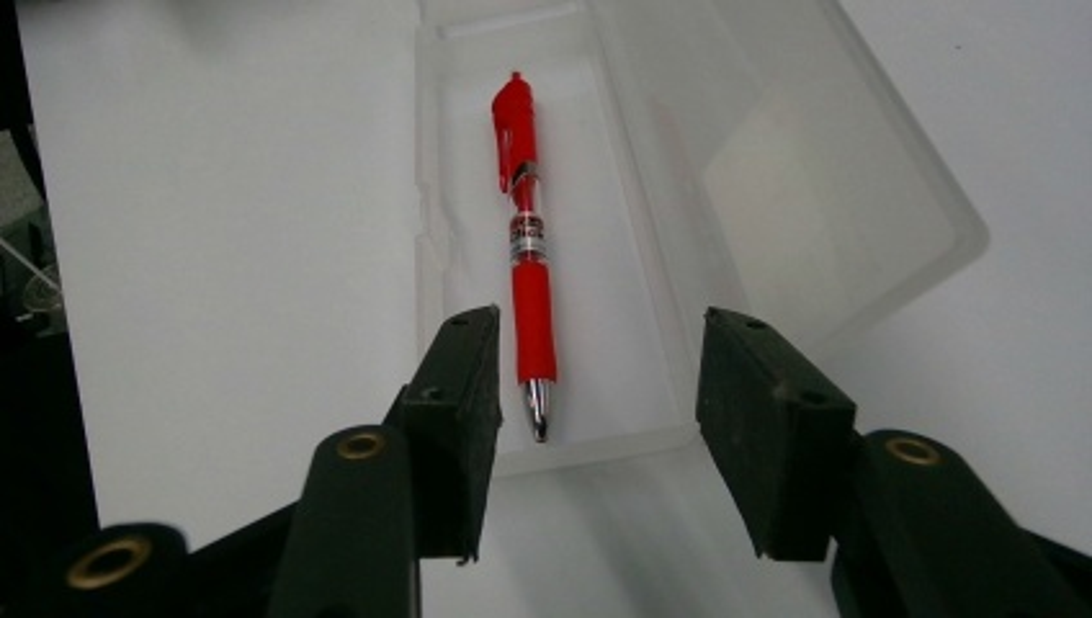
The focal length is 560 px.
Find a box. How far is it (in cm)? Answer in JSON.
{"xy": [740, 220], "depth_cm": 17.6}
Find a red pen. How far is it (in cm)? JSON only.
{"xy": [513, 104], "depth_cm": 21.0}
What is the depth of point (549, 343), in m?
0.165
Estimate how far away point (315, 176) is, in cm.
22.2
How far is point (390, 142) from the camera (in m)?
0.226
